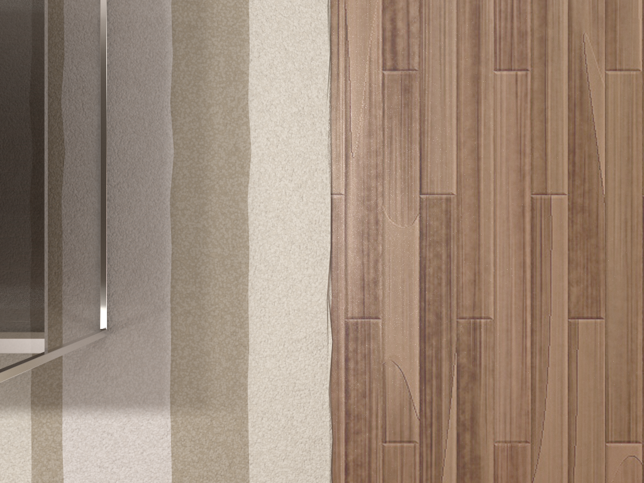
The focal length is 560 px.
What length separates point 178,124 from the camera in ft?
4.19

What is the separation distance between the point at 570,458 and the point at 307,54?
111 centimetres

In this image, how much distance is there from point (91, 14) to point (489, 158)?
97 centimetres

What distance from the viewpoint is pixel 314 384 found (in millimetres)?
1278

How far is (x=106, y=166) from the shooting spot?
50.0 inches

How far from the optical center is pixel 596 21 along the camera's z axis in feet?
4.22

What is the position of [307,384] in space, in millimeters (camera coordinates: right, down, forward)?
(-32, 328, 1278)

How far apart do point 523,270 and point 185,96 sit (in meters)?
0.87

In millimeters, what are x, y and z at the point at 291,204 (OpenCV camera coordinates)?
(-70, -86, 1278)

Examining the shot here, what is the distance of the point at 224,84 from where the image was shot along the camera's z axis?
128 cm

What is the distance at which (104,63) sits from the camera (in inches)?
50.0

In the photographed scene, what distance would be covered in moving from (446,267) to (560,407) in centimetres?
42

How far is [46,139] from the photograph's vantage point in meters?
1.02

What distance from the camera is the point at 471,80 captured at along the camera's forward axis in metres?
1.29

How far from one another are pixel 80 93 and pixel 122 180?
8.6 inches

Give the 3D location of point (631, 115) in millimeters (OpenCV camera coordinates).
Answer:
(715, -291, 1287)

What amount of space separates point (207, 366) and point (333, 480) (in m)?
0.39

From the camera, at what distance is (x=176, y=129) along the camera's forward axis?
1278 millimetres
